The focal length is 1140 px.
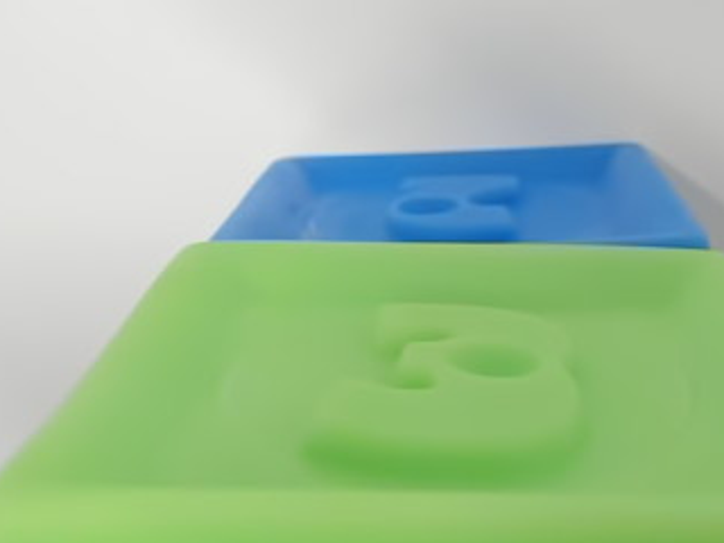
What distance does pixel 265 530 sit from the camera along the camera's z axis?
68 millimetres

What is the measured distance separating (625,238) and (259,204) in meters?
0.044

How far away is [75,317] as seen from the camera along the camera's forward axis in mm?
177

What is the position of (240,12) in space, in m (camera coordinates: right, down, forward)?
(-0.017, -0.036, 0.162)

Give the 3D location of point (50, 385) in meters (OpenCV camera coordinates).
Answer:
(-0.047, 0.017, 0.181)

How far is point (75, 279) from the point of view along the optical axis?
176mm

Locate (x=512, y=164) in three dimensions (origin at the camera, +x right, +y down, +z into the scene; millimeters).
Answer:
(21, -15, 158)

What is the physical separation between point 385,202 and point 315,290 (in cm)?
5.0

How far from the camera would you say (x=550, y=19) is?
0.158 metres

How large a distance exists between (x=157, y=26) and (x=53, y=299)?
0.145ft

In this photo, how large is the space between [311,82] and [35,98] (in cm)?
3.9

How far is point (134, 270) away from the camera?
0.572 feet

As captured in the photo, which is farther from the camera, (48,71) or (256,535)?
(48,71)

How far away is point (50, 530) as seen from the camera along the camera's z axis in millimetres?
69

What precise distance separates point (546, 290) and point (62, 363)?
10.2 cm

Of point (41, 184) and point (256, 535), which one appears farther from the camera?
point (41, 184)

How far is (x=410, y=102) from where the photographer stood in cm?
16.3

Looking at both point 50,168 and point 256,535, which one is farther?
point 50,168

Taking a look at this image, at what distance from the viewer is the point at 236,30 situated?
0.535ft

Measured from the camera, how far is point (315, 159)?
0.539 feet

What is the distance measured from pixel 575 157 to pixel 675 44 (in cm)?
2.1
